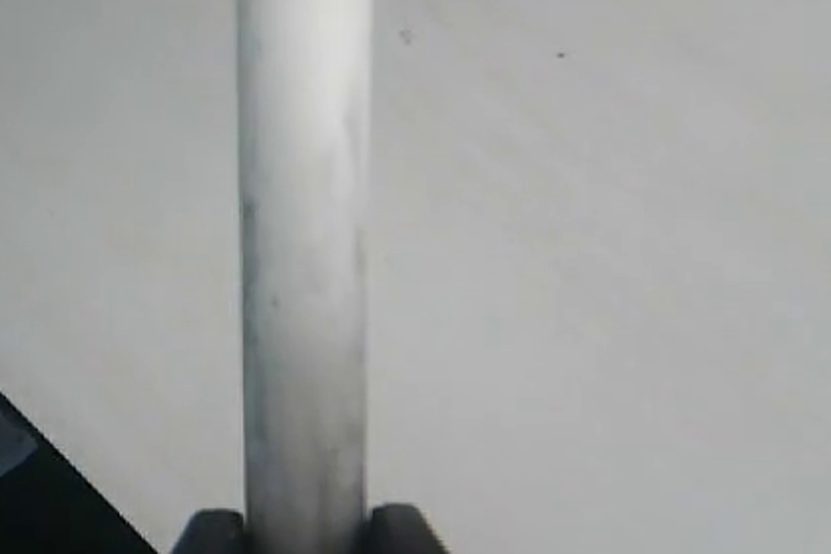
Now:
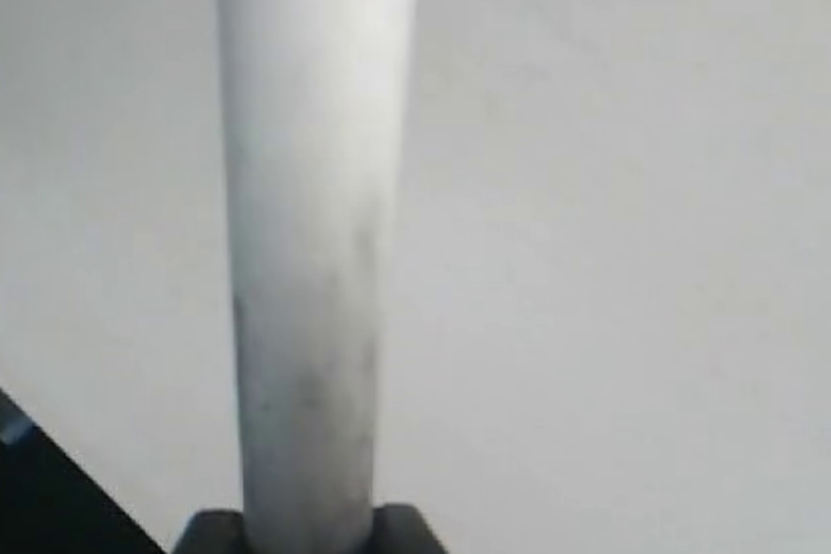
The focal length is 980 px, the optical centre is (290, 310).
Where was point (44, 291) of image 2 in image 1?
[66, 316]
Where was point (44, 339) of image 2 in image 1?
[62, 360]
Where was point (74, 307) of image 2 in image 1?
[94, 330]
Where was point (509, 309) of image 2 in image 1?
[488, 331]
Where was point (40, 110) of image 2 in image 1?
[76, 154]
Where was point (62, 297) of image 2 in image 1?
[83, 321]
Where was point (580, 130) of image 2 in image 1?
[552, 182]
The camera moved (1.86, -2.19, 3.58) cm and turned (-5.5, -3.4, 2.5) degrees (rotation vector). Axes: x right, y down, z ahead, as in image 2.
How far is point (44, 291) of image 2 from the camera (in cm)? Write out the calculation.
Same point in image 1: (66, 316)
Lens distortion: small
Without the rotation = (66, 316) rotated by (5.5, 3.4, -2.5) degrees = (124, 231)
Shift in x = 124 - 44 = 80 px
Pixels from centre = 124 - 290 = -166 px
Depth = (focal length · move right - pixels from centre · move ahead) / shift = (980 · 1.86 - (-166) · 3.58) / 80 = (1822.8 - (-594.28)) / 80 = 2417.08 / 80 = 30.2 cm
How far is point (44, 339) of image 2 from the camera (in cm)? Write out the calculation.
Same point in image 1: (62, 360)
Lens distortion: small
Without the rotation = (62, 360) rotated by (5.5, 3.4, -2.5) degrees = (123, 274)
Shift in x = 123 - 44 = 79 px
Pixels from centre = 123 - 290 = -167 px
Depth = (focal length · move right - pixels from centre · move ahead) / shift = (980 · 1.86 - (-167) · 3.58) / 79 = (1822.8 - (-597.86)) / 79 = 2420.66 / 79 = 30.6 cm
